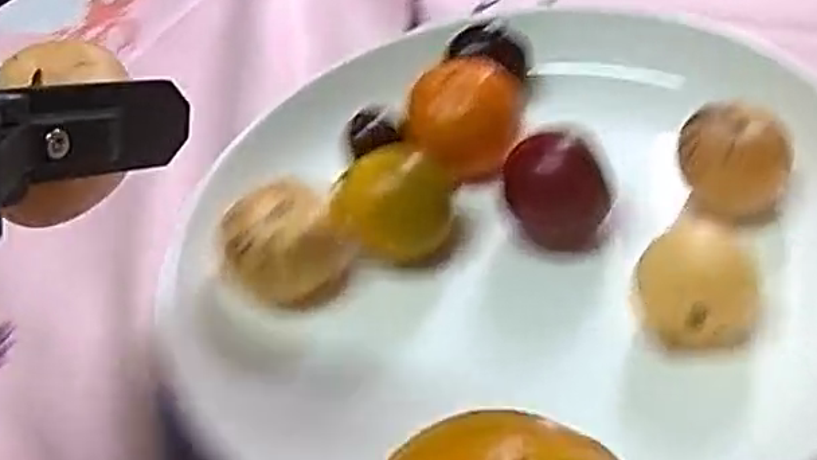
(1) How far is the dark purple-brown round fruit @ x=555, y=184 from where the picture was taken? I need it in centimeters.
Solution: 27.2 centimeters
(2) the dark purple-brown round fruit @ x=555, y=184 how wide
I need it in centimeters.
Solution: 3.5 centimeters
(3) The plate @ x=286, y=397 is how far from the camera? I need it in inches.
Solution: 10.4 inches
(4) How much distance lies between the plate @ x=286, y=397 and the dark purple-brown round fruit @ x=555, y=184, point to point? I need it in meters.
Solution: 0.113 meters
